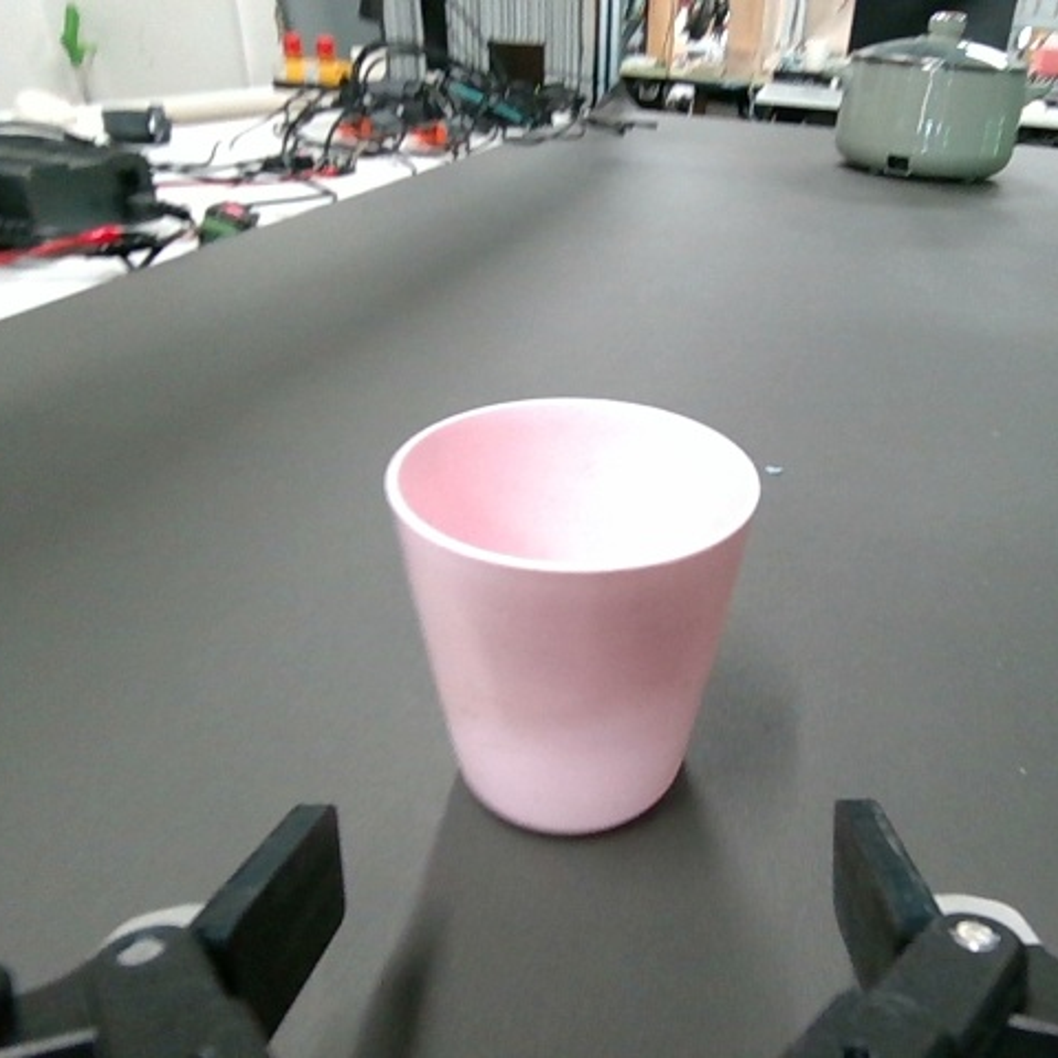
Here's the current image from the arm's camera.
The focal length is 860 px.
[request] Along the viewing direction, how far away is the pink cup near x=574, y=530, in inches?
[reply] 8.5 inches
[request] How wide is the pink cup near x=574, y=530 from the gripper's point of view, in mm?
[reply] 66 millimeters
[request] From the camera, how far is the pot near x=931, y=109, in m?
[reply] 1.094 meters
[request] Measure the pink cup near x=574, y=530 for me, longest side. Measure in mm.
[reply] 100 millimeters
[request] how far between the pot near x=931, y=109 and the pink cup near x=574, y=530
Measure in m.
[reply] 1.107 meters
